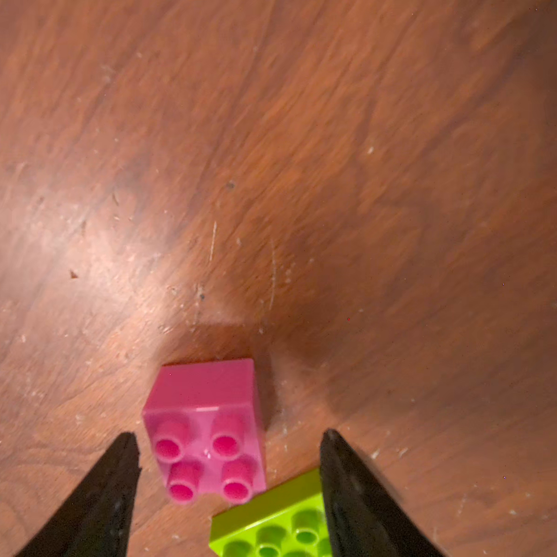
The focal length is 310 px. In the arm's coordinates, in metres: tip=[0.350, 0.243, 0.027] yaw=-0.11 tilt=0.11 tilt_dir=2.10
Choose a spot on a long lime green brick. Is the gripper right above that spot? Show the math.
Long lime green brick: at (275, 527)
Going straight down, the gripper lands at: (235, 452)
Gap right in the image ≈ 0.014 m
Gap up in the image ≈ -0.039 m
Image right, in the arm's axes = (cos(yaw), sin(yaw)) = (cos(-0.11), sin(-0.11)) = (0.994, -0.110)
Image up, in the arm's axes = (-sin(yaw), cos(yaw)) = (0.110, 0.994)
Move = gap right × image right + gap up × image up = 0.014 × (0.994, -0.110) + (-0.039) × (0.110, 0.994) = (0.010, -0.040) m
New position = tip + move = (0.350, 0.243) + (0.010, -0.040) = (0.360, 0.203) m
Length of the move = √(0.010² + (-0.040)²) = 0.041 m
Lined up (within 0.02 m)? 0.041 ≥ 0.02, so no
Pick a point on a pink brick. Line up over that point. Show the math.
Pink brick: at (201, 412)
Going straight down, the gripper lands at: (235, 452)
Gap right in the image ≈ -0.009 m
Gap up in the image ≈ 0.019 m
Image right, in the arm's axes = (cos(yaw), sin(yaw)) = (cos(-0.11), sin(-0.11)) = (0.994, -0.110)
Image up, in the arm's axes = (-sin(yaw), cos(yaw)) = (0.110, 0.994)
Move = gap right × image right + gap up × image up = -0.009 × (0.994, -0.110) + 0.019 × (0.110, 0.994) = (-0.007, 0.020) m
New position = tip + move = (0.350, 0.243) + (-0.007, 0.020) = (0.343, 0.263) m
Length of the move = √((-0.007)² + 0.020²) = 0.021 m
Lined up to begin with (within 0.02 m)? 0.021 ≥ 0.02, so no
